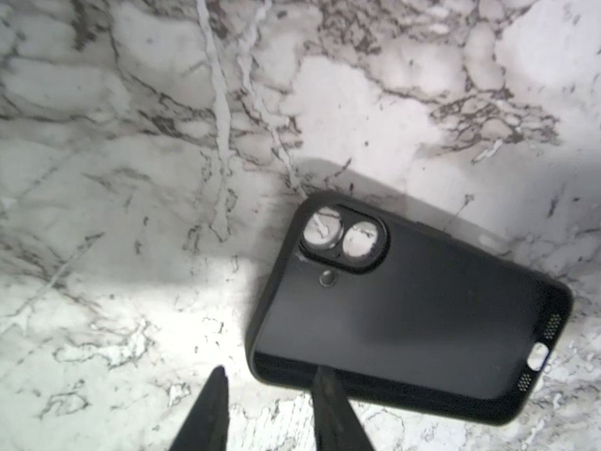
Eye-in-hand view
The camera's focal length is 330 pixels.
**I'm curious how wide the whole case is.
a. 77 mm b. 36 mm**
a

**Tell me the distance from the viewpoint to the whole case.
a. 102 mm b. 71 mm c. 146 mm**
c

